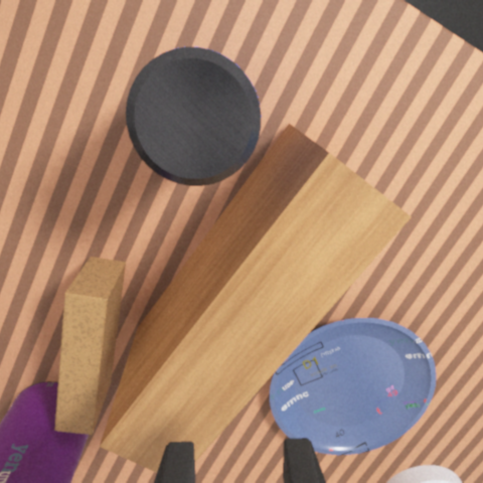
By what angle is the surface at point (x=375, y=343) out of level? 2 deg.
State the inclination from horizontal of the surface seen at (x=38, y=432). 90 deg.
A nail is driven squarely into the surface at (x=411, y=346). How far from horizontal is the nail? 59 deg.
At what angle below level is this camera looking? 69 deg.
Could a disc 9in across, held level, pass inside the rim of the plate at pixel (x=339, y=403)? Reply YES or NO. NO.
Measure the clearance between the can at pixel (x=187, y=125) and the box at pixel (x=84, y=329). 4in.
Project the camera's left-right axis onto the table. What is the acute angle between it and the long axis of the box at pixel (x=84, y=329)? 78 deg.
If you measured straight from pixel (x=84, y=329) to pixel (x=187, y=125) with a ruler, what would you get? 7in.
